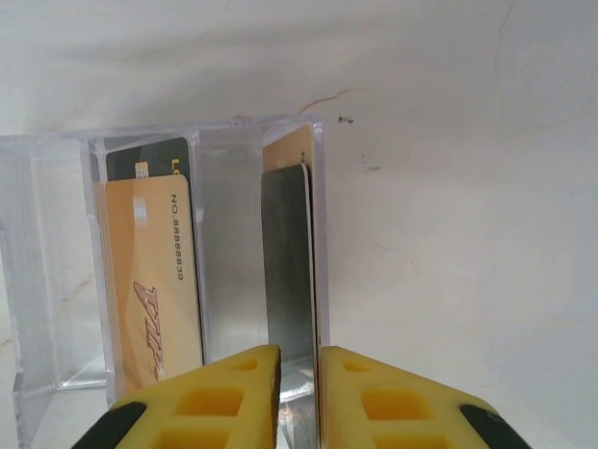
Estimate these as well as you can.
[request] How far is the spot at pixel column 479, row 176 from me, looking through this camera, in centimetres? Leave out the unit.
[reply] 16.3
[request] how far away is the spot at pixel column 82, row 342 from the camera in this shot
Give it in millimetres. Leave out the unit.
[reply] 162
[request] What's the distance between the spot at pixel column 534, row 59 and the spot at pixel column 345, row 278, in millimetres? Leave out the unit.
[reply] 122
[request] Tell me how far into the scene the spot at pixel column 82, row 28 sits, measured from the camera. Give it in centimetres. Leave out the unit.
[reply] 14.9
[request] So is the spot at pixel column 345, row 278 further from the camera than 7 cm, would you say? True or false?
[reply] True.
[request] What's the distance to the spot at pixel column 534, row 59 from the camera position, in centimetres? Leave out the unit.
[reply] 15.8
